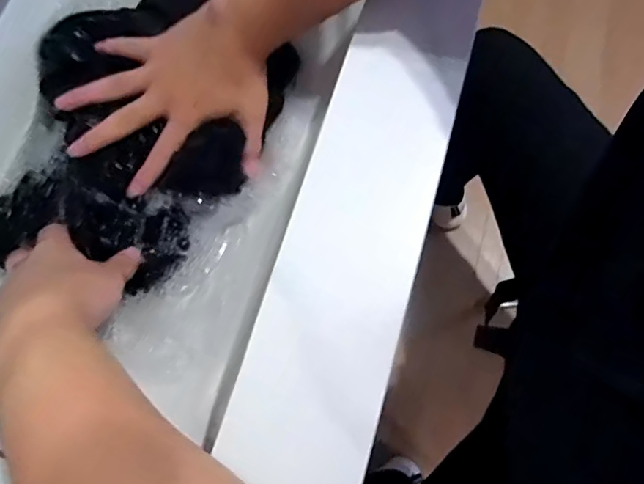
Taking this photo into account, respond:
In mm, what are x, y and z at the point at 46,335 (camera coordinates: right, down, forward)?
(-161, 54, 305)

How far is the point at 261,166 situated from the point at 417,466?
2.811 ft

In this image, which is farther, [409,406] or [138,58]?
[409,406]

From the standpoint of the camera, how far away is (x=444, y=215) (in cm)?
119.1

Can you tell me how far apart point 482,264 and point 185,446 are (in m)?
1.024

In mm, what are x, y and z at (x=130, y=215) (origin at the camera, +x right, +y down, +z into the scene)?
(-170, -24, 454)

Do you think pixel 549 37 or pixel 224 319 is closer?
pixel 224 319

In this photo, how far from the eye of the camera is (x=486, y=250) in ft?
3.925

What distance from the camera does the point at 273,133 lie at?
458 millimetres

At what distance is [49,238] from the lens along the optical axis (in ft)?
1.347

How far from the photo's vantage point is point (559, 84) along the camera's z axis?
2.205 ft

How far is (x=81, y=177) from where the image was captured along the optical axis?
45.8 centimetres

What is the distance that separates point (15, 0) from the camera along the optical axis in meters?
0.471

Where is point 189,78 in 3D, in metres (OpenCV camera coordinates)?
(-0.111, -0.138, 0.414)

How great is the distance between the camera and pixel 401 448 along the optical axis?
1078 millimetres

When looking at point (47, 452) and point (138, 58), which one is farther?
point (138, 58)

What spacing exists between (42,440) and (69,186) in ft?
0.871

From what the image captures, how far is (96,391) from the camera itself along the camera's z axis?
288mm

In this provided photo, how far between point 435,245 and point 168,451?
0.890 meters

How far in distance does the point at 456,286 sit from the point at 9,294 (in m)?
0.895

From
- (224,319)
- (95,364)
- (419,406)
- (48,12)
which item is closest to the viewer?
(95,364)

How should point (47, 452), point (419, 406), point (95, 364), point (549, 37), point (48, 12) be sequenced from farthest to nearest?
point (419, 406) → point (549, 37) → point (48, 12) → point (95, 364) → point (47, 452)

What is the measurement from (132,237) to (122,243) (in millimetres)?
10
